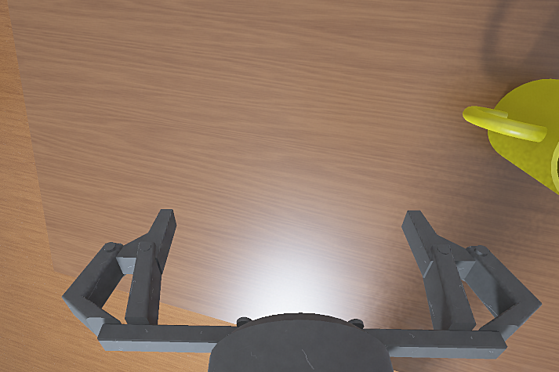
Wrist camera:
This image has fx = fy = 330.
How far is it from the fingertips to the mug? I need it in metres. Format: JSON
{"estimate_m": 0.173}
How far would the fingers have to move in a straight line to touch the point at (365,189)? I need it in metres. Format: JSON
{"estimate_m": 0.202}
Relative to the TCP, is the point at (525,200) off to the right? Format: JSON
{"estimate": true}
